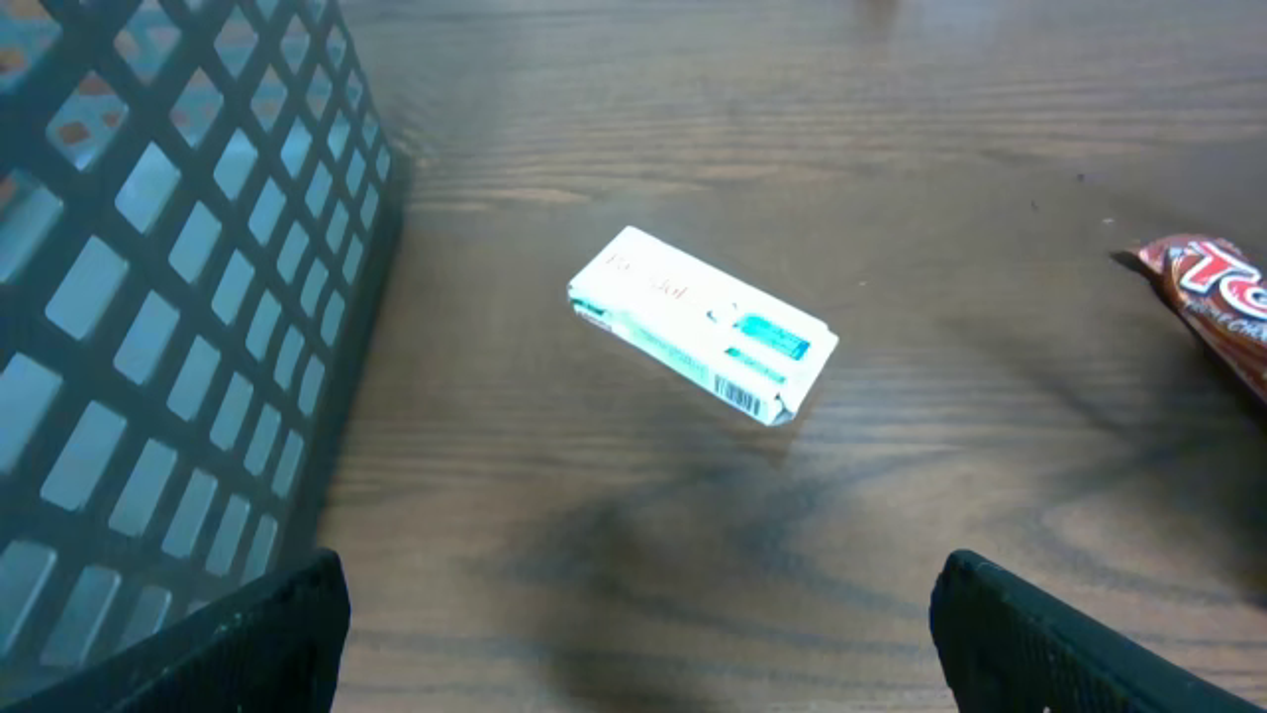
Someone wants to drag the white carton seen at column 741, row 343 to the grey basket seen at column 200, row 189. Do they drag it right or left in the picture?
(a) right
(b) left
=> b
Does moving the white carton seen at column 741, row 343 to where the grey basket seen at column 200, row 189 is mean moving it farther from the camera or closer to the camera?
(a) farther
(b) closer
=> b
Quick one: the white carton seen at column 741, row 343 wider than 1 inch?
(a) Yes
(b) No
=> a
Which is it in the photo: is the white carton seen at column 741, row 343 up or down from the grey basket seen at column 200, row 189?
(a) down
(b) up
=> a
